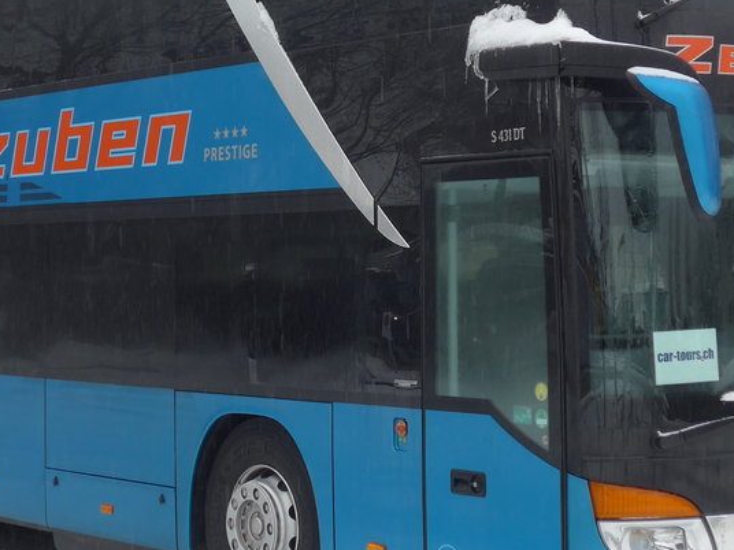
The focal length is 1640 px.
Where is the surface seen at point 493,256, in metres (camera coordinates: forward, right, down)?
(7.58, 0.58, -0.09)

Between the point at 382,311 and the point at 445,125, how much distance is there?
101 centimetres

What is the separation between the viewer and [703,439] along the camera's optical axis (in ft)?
23.5

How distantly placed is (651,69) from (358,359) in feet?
7.51

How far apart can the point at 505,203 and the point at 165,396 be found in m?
3.01

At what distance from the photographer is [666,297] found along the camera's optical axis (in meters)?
7.17

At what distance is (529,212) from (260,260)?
2.08 m

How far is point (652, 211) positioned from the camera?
720cm

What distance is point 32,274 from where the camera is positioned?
426 inches

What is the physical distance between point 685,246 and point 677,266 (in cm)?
10

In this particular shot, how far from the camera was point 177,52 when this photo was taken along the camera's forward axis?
9529mm

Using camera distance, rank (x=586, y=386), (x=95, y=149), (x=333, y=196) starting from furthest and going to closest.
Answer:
(x=95, y=149) > (x=333, y=196) > (x=586, y=386)

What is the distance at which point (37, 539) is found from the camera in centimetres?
1286

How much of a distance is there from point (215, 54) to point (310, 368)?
6.35ft

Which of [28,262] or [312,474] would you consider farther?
[28,262]

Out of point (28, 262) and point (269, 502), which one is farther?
point (28, 262)

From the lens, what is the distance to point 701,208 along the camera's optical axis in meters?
6.67

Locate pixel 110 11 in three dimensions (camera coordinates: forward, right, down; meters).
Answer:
(10.09, -1.59, -1.63)

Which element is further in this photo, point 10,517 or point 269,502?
point 10,517

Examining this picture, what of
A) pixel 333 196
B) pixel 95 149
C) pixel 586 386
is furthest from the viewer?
pixel 95 149

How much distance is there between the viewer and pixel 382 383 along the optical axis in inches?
322

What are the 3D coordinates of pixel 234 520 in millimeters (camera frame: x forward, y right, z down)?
(9221, -737, 1366)

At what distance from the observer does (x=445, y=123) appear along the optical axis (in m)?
7.83
